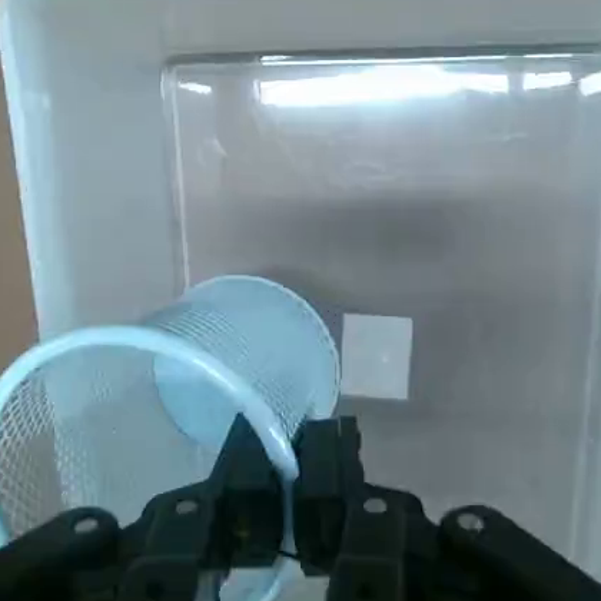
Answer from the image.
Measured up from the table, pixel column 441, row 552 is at 18.8 centimeters.
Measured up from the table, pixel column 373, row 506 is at 18.3 centimeters.
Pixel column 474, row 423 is 0.0 centimeters above the table.
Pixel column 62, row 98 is 7.7 centimeters above the table.
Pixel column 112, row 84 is 4.4 centimeters above the table.
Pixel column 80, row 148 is 6.8 centimeters above the table.
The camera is 27.4 centimeters above the table.
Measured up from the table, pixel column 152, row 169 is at 1.5 centimeters.
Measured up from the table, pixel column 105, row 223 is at 5.5 centimeters.
